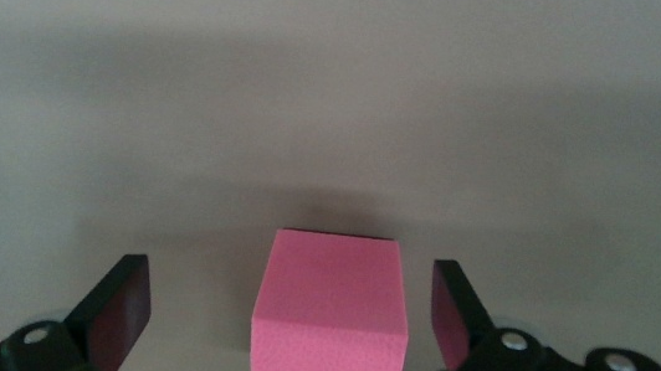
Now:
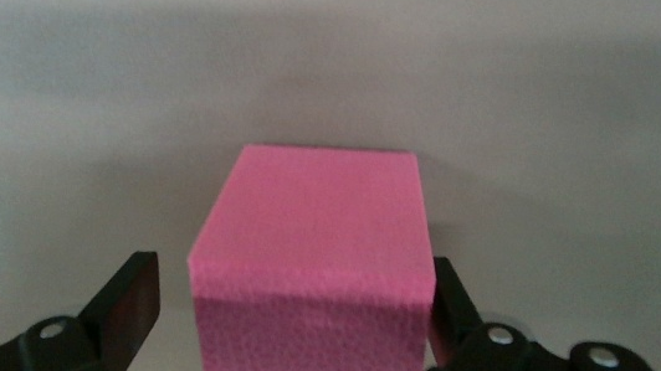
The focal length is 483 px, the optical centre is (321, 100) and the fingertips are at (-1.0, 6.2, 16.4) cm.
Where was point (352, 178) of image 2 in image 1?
[354, 260]
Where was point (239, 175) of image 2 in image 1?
[276, 254]
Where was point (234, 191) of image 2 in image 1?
[274, 269]
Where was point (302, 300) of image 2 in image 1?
[322, 351]
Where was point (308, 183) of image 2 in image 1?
[324, 264]
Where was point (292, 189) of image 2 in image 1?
[314, 269]
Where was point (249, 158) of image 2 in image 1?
[282, 240]
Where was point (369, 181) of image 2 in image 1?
[366, 261]
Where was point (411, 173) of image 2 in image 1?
[395, 257]
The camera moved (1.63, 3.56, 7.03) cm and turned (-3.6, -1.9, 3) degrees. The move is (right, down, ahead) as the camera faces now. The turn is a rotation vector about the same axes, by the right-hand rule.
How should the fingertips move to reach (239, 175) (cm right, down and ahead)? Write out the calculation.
In image 1: (276, 254)
Lens distortion: small
Without the rotation = (276, 254) rotated by (3.6, 1.9, -3) degrees = (300, 223)
Parallax in x = 300 - 239 = 61 px
Pixels from centre = 300 - 321 = -21 px
Depth = (focal length * move right - pixels from centre * move ahead) / parallax = (483 * 1.63 - (-21) * 7.03) / 61 = (787.29 - (-147.63)) / 61 = 934.92 / 61 = 15.3 cm
Right of the camera = (x - centre x) * depth / focal length = (239 - 321) * 15.3 / 483 = -2.6 cm
Down from the camera = (y - centre y) * depth / focal length = (175 - 100) * 15.3 / 483 = 2.4 cm
From the fingertips = (right, down, depth) - fingertips = (-2.6, 2.4, 15.3) - (-1.0, 6.2, 16.4) = (-1.6, -3.8, -1.1) cm
Between the fingers? no
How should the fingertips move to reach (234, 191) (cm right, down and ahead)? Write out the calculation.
In image 1: (274, 269)
Lens distortion: small
Without the rotation = (274, 269) rotated by (3.6, 1.9, -3) degrees = (299, 237)
Parallax in x = 299 - 234 = 65 px
Pixels from centre = 299 - 321 = -22 px
Depth = (focal length * move right - pixels from centre * move ahead) / parallax = (483 * 1.63 - (-22) * 7.03) / 65 = (787.29 - (-154.66)) / 65 = 941.95 / 65 = 14.5 cm
Right of the camera = (x - centre x) * depth / focal length = (234 - 321) * 14.5 / 483 = -2.6 cm
Down from the camera = (y - centre y) * depth / focal length = (191 - 100) * 14.5 / 483 = 2.7 cm
From the fingertips = (right, down, depth) - fingertips = (-2.6, 2.7, 14.5) - (-1.0, 6.2, 16.4) = (-1.6, -3.5, -1.9) cm
Between the fingers? no
